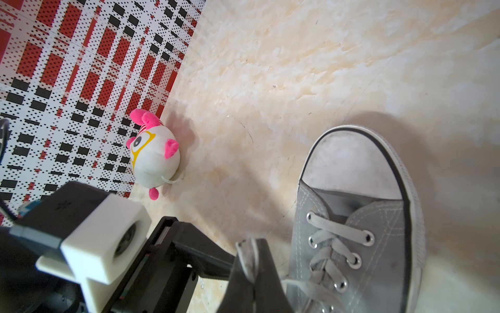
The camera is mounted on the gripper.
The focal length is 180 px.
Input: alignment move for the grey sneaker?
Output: right 71 mm; down 21 mm
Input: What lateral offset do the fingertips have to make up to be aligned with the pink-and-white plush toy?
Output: left 186 mm
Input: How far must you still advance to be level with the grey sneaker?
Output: 14 mm
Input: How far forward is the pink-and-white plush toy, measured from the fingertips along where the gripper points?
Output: 233 mm
